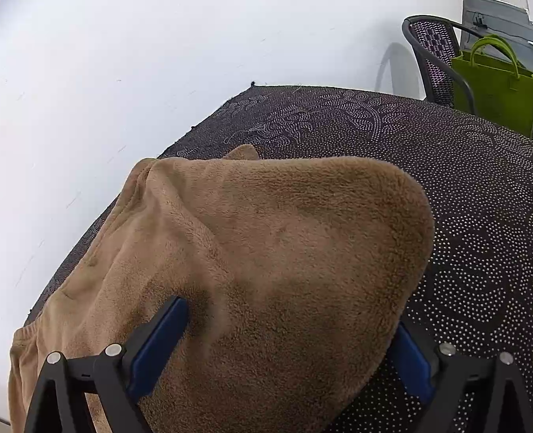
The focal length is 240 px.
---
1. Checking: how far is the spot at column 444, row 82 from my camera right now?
60.0 centimeters
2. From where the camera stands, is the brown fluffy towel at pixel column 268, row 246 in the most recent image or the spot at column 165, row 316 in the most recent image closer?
The spot at column 165, row 316 in the most recent image
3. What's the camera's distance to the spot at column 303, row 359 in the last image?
8.4 centimeters
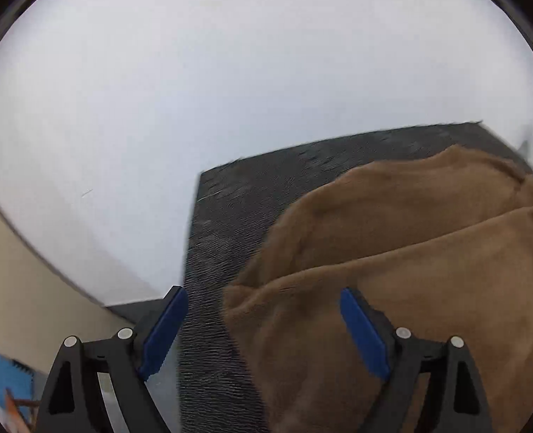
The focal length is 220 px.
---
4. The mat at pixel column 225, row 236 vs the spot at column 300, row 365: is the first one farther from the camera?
Yes
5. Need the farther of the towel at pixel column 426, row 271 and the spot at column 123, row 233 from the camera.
The spot at column 123, row 233
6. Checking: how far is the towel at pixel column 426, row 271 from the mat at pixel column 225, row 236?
20.7 centimeters
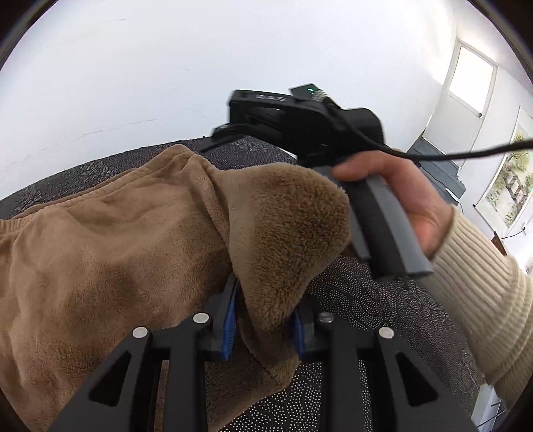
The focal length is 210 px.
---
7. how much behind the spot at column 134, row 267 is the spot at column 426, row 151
186.0 centimeters
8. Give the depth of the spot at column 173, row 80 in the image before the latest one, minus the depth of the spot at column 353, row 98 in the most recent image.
-40.2 centimeters
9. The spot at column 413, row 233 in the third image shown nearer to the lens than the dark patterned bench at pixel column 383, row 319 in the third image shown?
Yes
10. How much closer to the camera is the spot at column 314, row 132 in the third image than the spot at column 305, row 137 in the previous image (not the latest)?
23.1 centimeters
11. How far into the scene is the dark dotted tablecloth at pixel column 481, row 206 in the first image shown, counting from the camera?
12.5 centimeters
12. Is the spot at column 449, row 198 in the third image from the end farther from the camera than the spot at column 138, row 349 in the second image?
Yes
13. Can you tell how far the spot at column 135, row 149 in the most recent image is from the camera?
32.9 centimeters
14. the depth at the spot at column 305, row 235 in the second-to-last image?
19.9 centimeters
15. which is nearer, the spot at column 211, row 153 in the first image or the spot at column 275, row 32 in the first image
The spot at column 211, row 153 in the first image
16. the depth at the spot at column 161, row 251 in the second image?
53.7 centimeters
